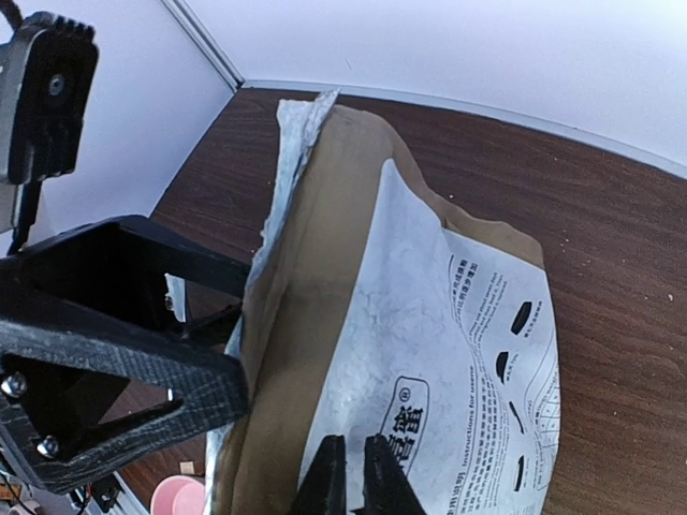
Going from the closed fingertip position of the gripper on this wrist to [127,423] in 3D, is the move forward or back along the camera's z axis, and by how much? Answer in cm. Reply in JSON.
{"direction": "back", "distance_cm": 1.8}

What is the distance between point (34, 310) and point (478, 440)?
154mm

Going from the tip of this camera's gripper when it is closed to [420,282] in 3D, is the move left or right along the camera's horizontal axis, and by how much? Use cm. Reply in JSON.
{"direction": "right", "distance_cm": 2.4}

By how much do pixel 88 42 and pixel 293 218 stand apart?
99 mm

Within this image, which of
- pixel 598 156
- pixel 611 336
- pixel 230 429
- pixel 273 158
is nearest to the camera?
pixel 230 429

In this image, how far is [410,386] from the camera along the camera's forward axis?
11.5cm

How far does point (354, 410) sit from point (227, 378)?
4.2 cm

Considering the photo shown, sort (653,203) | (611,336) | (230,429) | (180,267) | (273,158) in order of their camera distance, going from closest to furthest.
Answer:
(230,429) < (180,267) < (611,336) < (653,203) < (273,158)

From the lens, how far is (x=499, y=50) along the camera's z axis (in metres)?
0.370

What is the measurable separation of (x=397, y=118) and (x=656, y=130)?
360 mm

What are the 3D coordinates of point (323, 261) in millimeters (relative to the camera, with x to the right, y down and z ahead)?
(-7, 2, 105)

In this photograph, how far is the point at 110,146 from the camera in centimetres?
54.3

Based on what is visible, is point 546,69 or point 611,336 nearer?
point 611,336

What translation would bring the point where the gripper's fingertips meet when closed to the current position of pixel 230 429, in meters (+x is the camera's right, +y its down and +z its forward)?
(-0.032, -0.009, -0.008)

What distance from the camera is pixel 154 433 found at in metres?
0.072

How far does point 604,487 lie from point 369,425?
12.60 inches

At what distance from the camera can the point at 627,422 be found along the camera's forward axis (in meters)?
0.253

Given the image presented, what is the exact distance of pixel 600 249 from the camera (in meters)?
0.329

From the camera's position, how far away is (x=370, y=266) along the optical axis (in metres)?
0.112

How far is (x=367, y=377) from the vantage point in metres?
0.104

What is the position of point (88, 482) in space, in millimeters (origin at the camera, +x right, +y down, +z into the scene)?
(-73, 63, 70)

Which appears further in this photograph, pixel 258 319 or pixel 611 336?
pixel 611 336

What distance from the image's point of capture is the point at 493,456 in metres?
0.130

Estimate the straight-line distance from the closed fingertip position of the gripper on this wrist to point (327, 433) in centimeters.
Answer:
0.9

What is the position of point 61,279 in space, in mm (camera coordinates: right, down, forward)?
(-103, 9, 102)

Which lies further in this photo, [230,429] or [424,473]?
[424,473]

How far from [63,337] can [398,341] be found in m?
0.096
